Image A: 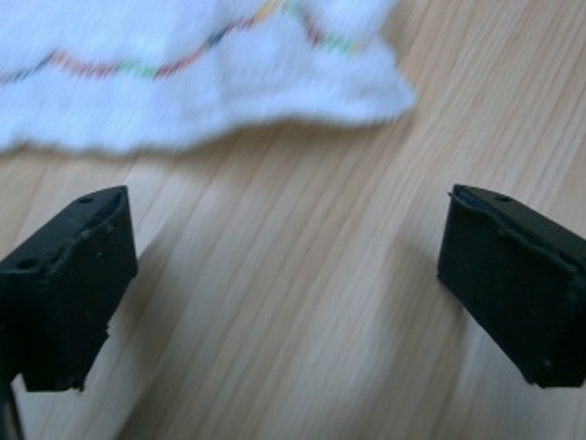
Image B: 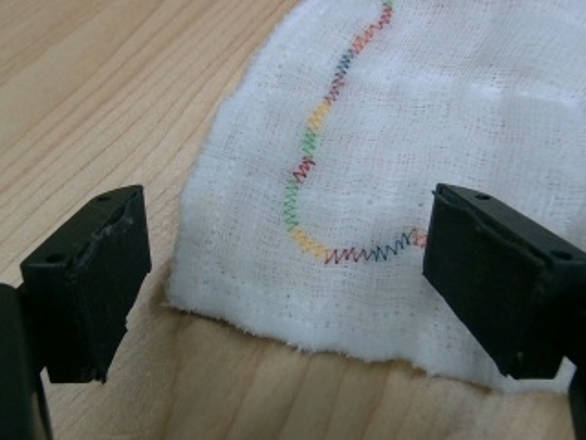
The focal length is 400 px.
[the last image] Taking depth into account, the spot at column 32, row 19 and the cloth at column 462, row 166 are 16 centimetres apart.
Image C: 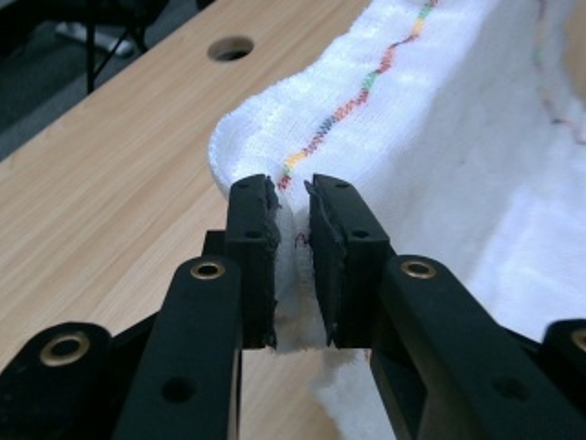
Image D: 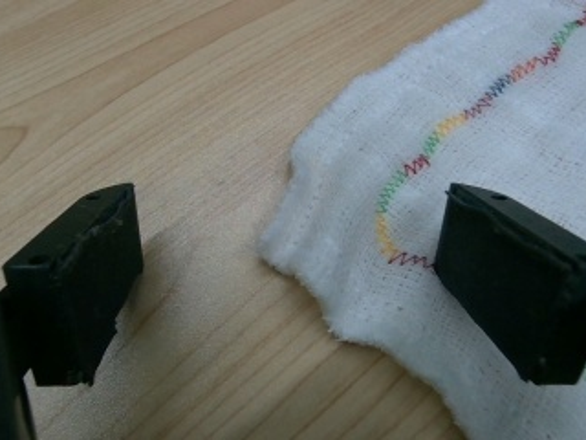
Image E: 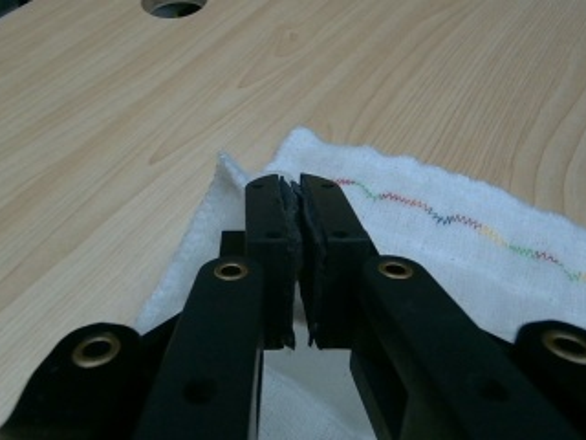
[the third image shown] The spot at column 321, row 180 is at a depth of 11 centimetres.
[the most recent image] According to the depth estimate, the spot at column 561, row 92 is 26 centimetres from the camera.
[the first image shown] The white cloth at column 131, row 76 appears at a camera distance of 12 centimetres.
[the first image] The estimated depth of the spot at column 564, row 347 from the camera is 7 centimetres.
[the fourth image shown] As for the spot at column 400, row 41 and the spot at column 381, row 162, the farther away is the spot at column 400, row 41.
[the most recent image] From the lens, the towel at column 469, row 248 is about 19 centimetres away.
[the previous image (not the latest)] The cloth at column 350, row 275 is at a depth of 10 centimetres.
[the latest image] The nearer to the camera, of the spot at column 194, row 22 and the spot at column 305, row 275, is the spot at column 305, row 275.
